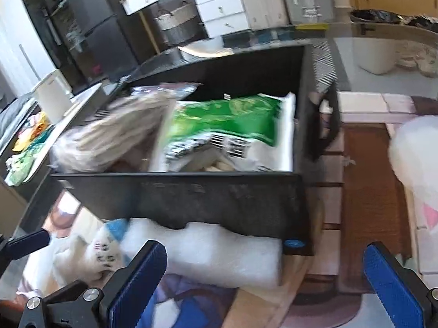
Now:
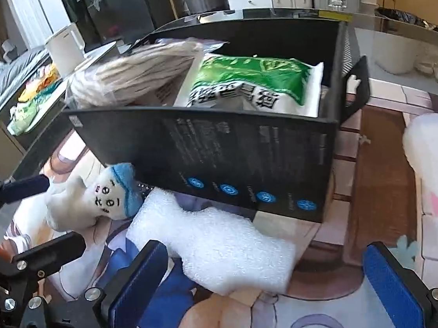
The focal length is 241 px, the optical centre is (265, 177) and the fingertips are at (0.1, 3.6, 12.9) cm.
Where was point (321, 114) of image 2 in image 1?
[292, 156]
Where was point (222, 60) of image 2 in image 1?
[193, 108]
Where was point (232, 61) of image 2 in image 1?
[203, 108]
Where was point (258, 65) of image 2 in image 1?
[228, 109]
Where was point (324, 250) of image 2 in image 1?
[319, 282]
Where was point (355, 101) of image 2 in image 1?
[330, 131]
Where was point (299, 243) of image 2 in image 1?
[293, 279]
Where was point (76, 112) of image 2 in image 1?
[64, 176]
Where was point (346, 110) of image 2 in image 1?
[321, 143]
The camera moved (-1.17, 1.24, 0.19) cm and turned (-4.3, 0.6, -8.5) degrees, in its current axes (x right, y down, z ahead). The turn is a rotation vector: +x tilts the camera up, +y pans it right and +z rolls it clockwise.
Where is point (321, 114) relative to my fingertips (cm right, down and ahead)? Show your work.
Same point in image 1: (292, 156)
Lens distortion: too large to triangulate
Depth by eye: about 11.5 cm
Right of the camera: about 2.8 cm
Down from the camera: about -3.1 cm
Offset = (right, down, depth) - fingertips = (2.8, -3.1, 11.5) - (0.1, 3.6, 12.9) = (2.7, -6.7, -1.4) cm
Would the fingertips close on that exact spot? no
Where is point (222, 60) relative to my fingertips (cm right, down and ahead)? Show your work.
Same point in image 1: (193, 108)
Lens distortion: noticeable, but triangulation still works here
Without the rotation = (193, 108) rotated by (4.3, -0.6, 8.5) degrees = (201, 77)
Parallax in x = 201 - 222 = -21 px
Pixels from centre = 201 - 265 = -64 px
Depth = (focal length * move right - pixels from centre * move ahead) / parallax = (241 * (-1.17) - (-64) * 0.19) / (-21) = (-281.97 - (-12.16)) / (-21) = -269.81 / (-21) = 12.8 cm
Right of the camera: about -2.5 cm
Down from the camera: about -6.8 cm
Offset = (right, down, depth) - fingertips = (-2.5, -6.8, 12.8) - (0.1, 3.6, 12.9) = (-2.6, -10.4, -0.1) cm
Would the fingertips close on that exact spot? no
